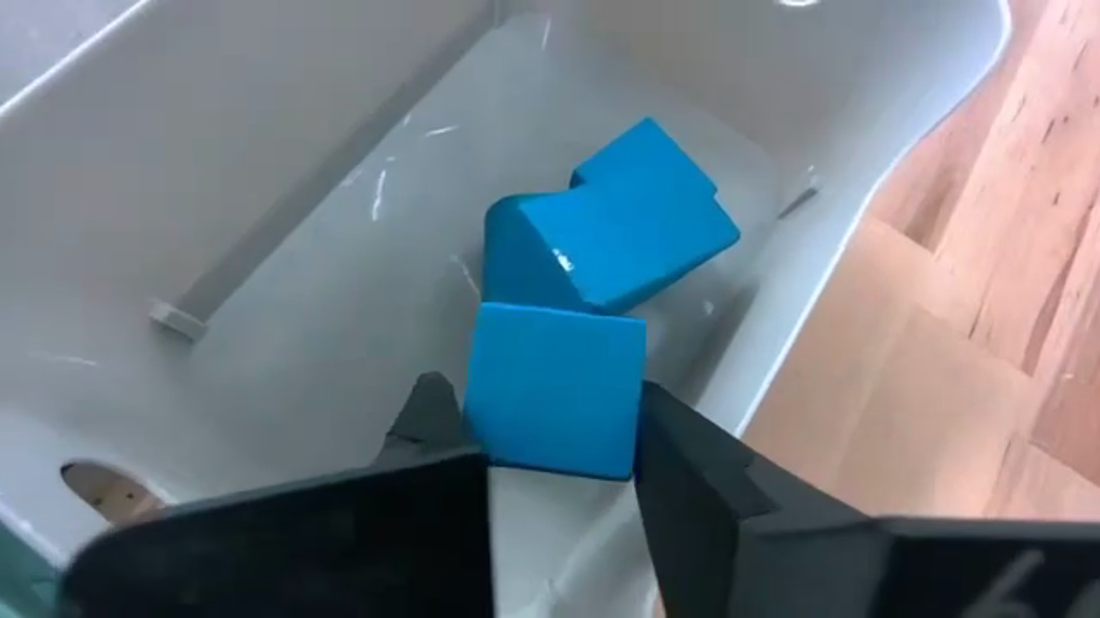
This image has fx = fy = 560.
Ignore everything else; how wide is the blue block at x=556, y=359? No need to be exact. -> 3 centimeters
